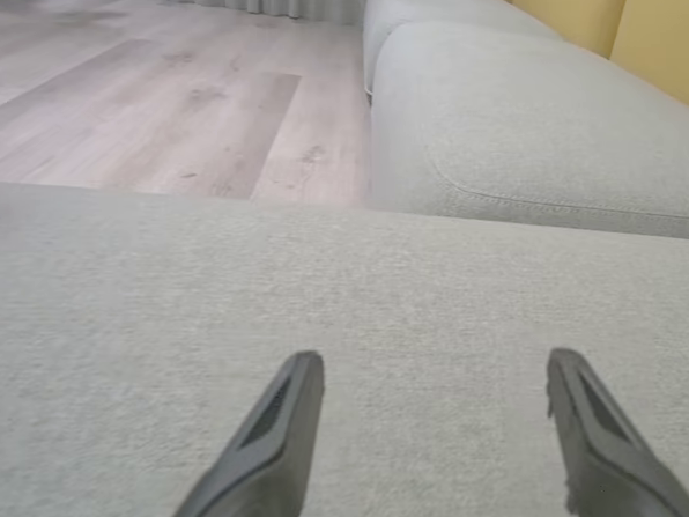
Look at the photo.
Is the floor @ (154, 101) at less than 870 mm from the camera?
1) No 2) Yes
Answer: 1
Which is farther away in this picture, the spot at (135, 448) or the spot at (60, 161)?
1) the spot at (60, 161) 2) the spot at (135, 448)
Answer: 1
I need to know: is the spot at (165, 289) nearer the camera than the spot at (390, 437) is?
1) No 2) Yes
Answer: 1
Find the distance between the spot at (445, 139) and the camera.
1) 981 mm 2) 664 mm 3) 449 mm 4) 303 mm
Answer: 2
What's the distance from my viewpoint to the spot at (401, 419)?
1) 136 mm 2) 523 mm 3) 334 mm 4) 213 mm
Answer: 4
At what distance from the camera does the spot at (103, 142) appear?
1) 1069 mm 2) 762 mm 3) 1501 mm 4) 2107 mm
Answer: 3
